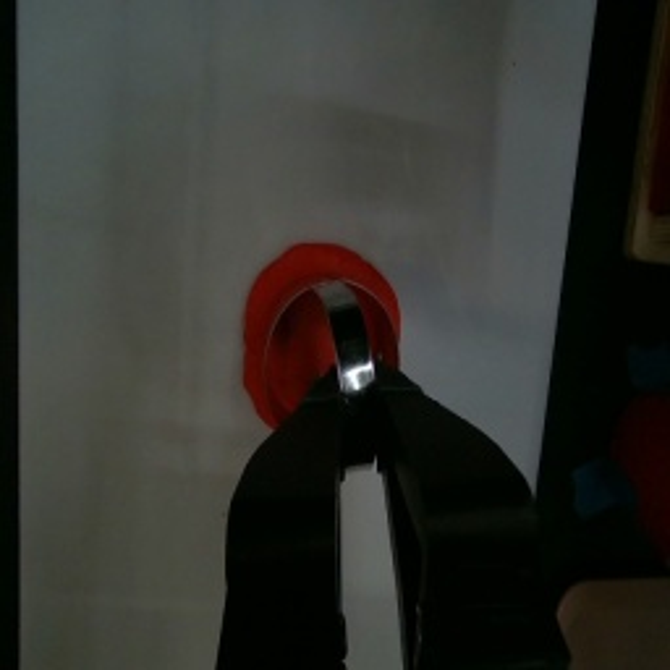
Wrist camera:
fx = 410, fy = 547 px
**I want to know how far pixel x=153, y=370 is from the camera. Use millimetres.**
209 mm.

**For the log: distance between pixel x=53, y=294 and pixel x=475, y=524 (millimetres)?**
213 mm.

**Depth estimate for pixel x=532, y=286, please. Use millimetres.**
220 mm.

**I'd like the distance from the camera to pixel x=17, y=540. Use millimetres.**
213 mm.

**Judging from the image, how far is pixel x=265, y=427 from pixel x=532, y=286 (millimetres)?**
154 mm.

